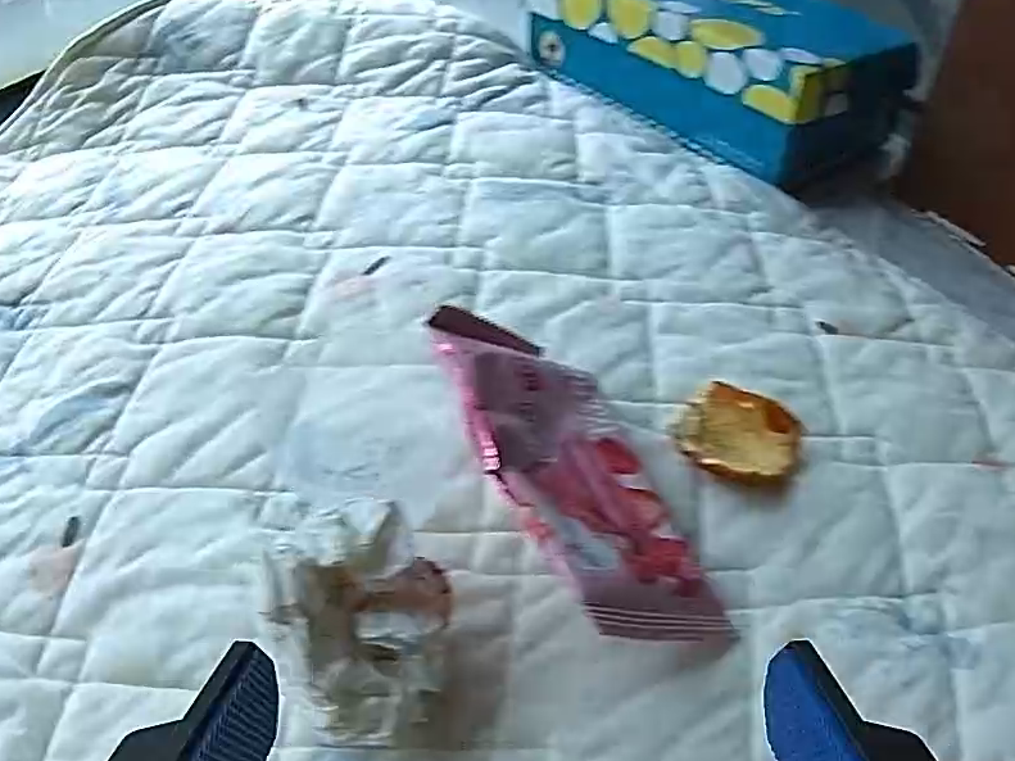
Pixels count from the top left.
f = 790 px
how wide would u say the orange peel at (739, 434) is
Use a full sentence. The orange peel at (739, 434) measures 3.5 cm across.
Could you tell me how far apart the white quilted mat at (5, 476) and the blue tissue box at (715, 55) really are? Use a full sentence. The real-world distance between the white quilted mat at (5, 476) and the blue tissue box at (715, 55) is approximately 40.9 cm.
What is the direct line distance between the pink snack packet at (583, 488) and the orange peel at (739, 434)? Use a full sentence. Measured in 3D, the distance from the pink snack packet at (583, 488) to the orange peel at (739, 434) is 7.5 cm.
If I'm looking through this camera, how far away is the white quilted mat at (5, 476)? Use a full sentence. From the viewpoint of this photo, the white quilted mat at (5, 476) is 27.3 cm away.
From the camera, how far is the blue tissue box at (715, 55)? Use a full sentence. Along the camera's viewing axis, the blue tissue box at (715, 55) is 39.1 cm out.
